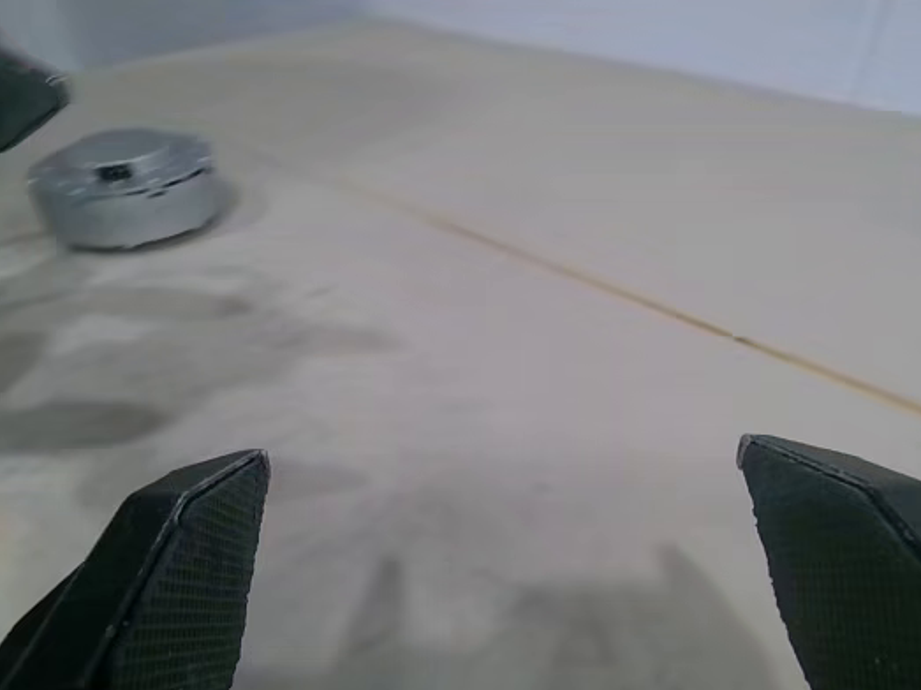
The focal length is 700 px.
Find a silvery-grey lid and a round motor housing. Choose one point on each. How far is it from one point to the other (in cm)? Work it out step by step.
Silvery-grey lid: pixel (108, 164), depth ≈ 34.2 cm
Round motor housing: pixel (136, 187), depth ≈ 33.9 cm
Gap across the image ≈ 2.0 cm
Depth gap = 34.2 - 33.9 = 0.3 cm
Straight-line distance = sqrt(gap across the image^2 + depth gap^2) = sqrt(2.0^2 + 0.3^2) = 2.0 cm
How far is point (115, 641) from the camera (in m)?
0.061
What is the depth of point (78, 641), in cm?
6.1
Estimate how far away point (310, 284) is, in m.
0.331
